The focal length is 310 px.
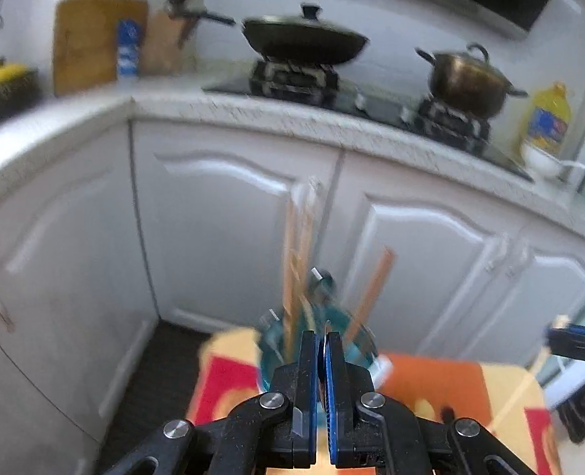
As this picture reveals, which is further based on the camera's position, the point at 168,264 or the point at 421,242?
the point at 168,264

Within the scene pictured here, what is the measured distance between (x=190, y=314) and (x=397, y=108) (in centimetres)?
85.5

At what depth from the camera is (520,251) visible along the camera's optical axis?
22.89 inches

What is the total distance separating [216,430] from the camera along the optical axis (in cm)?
6.6

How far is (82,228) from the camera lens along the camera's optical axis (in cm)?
49.6

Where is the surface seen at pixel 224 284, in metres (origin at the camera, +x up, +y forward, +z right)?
(-0.123, 0.791, -0.182)

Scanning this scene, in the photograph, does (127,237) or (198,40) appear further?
(198,40)

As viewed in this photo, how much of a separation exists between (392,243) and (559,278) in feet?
1.723

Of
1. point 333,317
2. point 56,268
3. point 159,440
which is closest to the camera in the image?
point 159,440

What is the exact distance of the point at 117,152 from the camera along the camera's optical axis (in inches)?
21.77

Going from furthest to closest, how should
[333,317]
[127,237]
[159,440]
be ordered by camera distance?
[127,237], [333,317], [159,440]

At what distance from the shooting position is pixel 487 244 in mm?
591

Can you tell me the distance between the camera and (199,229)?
2.299ft

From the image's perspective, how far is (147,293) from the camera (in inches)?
33.14

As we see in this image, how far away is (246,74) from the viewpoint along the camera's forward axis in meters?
0.901

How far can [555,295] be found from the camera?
0.631 meters

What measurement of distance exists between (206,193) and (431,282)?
1.838 feet

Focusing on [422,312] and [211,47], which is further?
[211,47]

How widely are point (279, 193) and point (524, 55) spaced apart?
1.051 m

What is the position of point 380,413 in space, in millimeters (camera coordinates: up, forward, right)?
(-45, 66, 22)

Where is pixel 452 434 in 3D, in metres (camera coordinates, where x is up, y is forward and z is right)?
(-0.047, 0.055, 0.038)

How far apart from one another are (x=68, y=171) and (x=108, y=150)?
0.400 ft

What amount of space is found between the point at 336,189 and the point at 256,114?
0.696 ft
